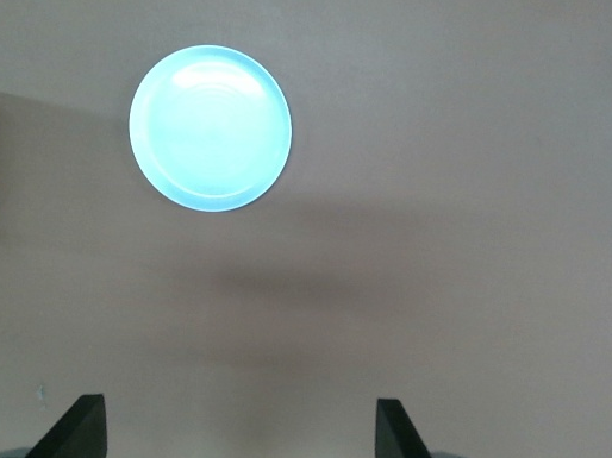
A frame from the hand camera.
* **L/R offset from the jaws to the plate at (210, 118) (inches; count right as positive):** -2.4
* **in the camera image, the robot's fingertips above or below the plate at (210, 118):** below
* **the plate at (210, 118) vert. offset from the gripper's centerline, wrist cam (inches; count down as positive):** -6.3
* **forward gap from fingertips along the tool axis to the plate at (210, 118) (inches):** 15.6
